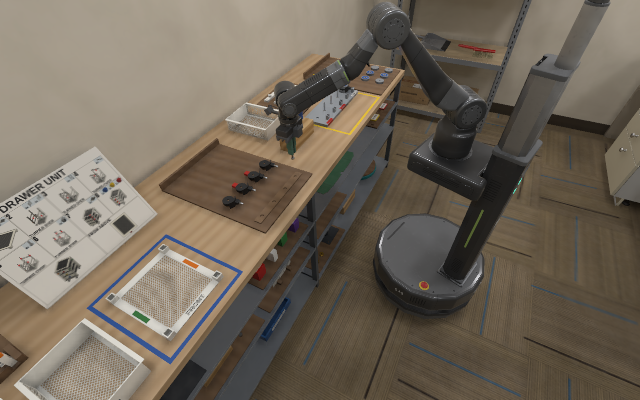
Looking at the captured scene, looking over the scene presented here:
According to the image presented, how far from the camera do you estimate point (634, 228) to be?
2.082 m

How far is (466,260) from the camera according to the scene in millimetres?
1437

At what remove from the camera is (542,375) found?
1.495 meters

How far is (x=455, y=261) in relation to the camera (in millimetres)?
1489

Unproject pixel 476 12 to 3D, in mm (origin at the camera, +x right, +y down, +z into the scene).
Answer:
(1294, -1550, 2665)

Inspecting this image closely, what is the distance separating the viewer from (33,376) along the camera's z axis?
2.570 feet

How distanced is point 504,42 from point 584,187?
1337mm

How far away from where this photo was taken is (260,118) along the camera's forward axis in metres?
1.664

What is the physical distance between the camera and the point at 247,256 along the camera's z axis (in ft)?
3.491

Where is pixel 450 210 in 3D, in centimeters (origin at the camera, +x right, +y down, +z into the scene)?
(90.4, 7.3, 223.2)

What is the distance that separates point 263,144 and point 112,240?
722 millimetres

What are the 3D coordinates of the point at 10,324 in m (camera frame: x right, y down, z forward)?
(-0.883, 0.355, 0.920)

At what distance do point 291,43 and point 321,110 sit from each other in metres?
0.637

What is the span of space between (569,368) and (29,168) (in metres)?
2.301

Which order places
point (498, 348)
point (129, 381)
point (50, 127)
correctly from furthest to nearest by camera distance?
point (498, 348) → point (50, 127) → point (129, 381)

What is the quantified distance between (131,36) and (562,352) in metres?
2.298

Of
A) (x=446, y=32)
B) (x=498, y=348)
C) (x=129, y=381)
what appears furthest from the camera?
(x=446, y=32)

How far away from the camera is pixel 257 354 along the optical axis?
1.526 meters

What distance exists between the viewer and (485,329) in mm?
1651

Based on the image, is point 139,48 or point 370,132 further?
point 370,132

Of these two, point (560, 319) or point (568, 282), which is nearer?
point (560, 319)

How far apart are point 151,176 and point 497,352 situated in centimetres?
180.1

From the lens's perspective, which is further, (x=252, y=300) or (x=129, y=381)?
(x=252, y=300)
